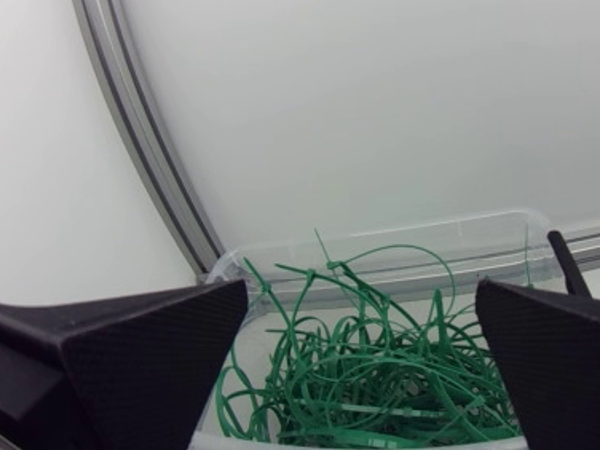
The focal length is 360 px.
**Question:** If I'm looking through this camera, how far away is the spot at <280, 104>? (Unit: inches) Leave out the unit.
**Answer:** 14.8

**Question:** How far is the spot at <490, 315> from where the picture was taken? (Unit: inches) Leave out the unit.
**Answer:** 3.8

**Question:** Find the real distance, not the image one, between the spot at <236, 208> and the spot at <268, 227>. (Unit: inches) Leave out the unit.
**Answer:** 1.9

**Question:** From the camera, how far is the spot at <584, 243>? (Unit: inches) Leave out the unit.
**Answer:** 13.7

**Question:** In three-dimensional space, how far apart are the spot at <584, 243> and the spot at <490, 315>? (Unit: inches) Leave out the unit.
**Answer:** 15.2

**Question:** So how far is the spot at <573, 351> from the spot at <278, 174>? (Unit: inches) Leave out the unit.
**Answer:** 15.4

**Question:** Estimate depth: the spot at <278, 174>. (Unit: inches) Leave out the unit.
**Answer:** 16.9

